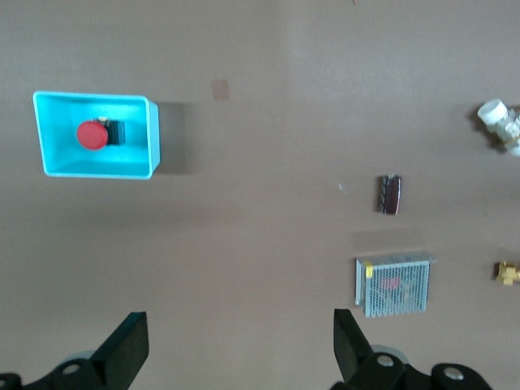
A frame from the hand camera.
Measured point to point, the red button near column 93, row 136 and the cyan-blue box near column 60, row 111 are 3.4 inches apart.
A gripper closing on the red button needs an opening of about 1.5 inches.
The distance from the camera to the cyan-blue box comes out to 17.2 inches.
Along the camera's viewing axis, the red button is 15.7 inches out.
